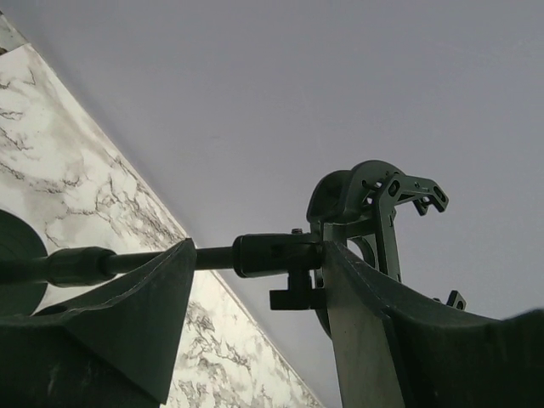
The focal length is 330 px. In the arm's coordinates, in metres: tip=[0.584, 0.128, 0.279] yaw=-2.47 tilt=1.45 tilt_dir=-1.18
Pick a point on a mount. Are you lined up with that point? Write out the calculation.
Mount: pixel (378, 204)
Spot straight below the gripper: (251, 251)
Error right in the image ≈ 0.024 m
Error up in the image ≈ 0.023 m
Image right, in the arm's axes = (cos(yaw), sin(yaw)) = (cos(-2.47), sin(-2.47)) = (-0.783, -0.622)
Image up, in the arm's axes = (-sin(yaw), cos(yaw)) = (0.622, -0.783)
Move = error right × image right + error up × image up = 0.024 × (-0.783, -0.622) + 0.023 × (0.622, -0.783) = (-0.004, -0.033) m
New position = tip + move = (0.584, 0.128) + (-0.004, -0.033) = (0.580, 0.095) m
Length of the move = √((-0.004)² + (-0.033)²) = 0.033 m
Lined up (within 0.02 m)? 0.033 ≥ 0.02, so no
